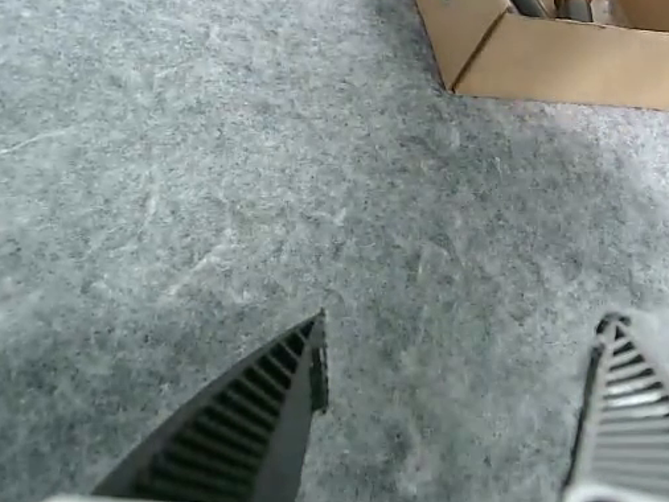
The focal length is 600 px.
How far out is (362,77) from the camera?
259 millimetres

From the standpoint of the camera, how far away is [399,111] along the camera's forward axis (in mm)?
256

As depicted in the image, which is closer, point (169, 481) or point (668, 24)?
point (169, 481)

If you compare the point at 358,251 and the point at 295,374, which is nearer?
the point at 295,374

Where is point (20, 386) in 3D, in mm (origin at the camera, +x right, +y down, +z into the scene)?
(-84, 36, 167)

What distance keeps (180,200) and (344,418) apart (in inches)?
3.57

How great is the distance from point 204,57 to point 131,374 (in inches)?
5.06

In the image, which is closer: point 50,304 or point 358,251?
point 50,304

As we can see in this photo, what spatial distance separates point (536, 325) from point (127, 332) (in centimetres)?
14.4

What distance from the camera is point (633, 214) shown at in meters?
0.27

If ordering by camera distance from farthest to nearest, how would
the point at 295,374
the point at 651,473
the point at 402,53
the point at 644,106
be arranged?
the point at 644,106
the point at 402,53
the point at 295,374
the point at 651,473

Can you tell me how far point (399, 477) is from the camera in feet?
0.60

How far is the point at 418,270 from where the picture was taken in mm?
221

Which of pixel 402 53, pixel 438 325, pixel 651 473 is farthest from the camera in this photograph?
pixel 402 53

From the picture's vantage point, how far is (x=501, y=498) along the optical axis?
0.19 metres

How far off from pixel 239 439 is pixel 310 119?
166mm

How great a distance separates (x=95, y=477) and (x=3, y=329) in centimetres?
4.9

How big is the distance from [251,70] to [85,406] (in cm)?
14.1

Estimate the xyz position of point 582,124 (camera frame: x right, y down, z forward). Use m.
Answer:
(0.122, -0.062, 0.288)

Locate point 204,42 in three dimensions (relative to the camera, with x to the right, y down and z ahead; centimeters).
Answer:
(-5.2, -8.4, 24.2)

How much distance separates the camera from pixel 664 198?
11.04 inches

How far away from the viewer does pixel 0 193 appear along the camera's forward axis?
0.623 ft

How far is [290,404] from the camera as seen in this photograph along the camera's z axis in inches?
4.22
